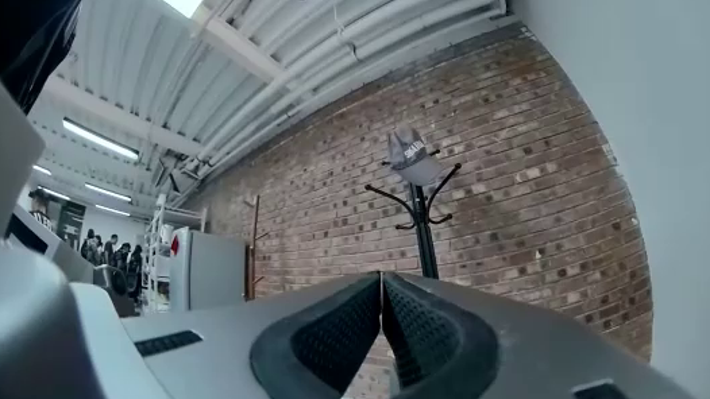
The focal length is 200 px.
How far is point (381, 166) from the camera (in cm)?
125.4
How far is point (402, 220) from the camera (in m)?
1.075
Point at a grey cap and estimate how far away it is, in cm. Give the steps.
Pixel: (411, 159)
Opposite edges: (392, 133), (428, 183)
Span in pixels = sqrt((428 - 392)^2 + (183 - 133)^2) = 62 px
Real span: about 21.2 cm
Distance = focal length * real span / span in pixels = 200 * 21.2 / 62 = 68.4 cm
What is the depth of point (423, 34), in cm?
125.9
